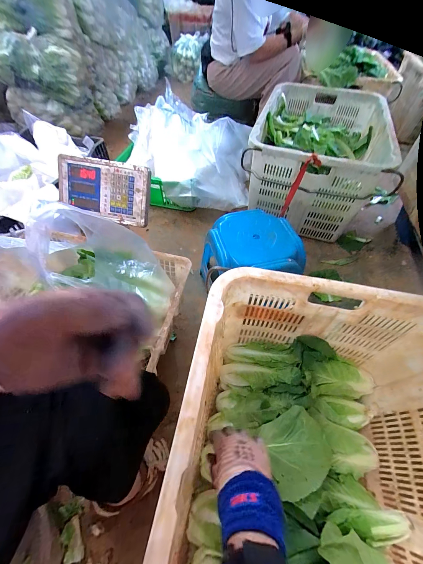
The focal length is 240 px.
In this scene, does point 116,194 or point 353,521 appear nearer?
point 353,521

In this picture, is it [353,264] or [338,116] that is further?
[338,116]

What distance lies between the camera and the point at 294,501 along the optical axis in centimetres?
40.2

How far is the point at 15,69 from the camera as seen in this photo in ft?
3.72

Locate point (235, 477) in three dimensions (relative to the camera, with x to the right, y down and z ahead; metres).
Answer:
(0.032, 0.258, 0.314)

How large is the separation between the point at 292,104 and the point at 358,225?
0.66 meters

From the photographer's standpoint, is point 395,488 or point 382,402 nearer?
point 395,488

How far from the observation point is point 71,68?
1151mm

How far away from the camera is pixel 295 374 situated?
0.58m

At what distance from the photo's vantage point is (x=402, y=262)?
95.2cm

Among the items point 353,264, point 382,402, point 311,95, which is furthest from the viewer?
point 311,95

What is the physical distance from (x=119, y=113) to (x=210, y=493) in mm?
2074

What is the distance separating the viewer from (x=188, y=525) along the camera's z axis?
425mm

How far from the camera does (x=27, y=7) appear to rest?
1.10m

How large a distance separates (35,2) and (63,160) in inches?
43.87

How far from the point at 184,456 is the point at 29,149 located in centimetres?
117.6

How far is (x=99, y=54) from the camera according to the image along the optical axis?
1.30 m

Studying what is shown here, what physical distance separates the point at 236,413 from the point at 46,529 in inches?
17.69

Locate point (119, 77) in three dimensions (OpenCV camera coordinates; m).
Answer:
(-0.649, -1.439, 1.671)

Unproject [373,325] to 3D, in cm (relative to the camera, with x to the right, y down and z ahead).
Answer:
(33.5, 9.0, 49.1)

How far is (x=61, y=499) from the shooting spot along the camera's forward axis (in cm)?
52.9

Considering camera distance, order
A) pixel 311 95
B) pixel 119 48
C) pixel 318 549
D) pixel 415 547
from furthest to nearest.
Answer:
pixel 119 48, pixel 311 95, pixel 415 547, pixel 318 549

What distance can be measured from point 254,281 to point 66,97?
1.50m
